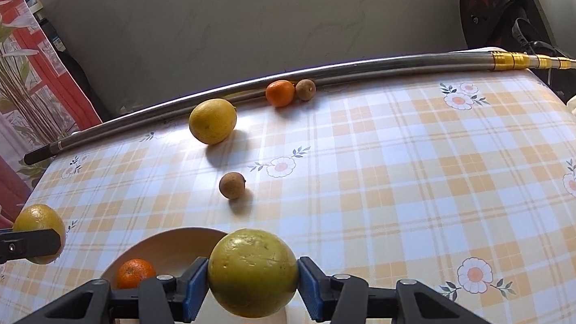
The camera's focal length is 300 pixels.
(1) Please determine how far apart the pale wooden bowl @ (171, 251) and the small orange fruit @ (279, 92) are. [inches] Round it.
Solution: 9
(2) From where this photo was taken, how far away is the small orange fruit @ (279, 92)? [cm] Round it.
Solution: 38
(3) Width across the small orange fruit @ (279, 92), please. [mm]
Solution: 40
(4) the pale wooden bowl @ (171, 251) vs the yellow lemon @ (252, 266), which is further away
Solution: pale wooden bowl
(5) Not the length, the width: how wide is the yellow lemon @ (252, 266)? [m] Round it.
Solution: 0.04
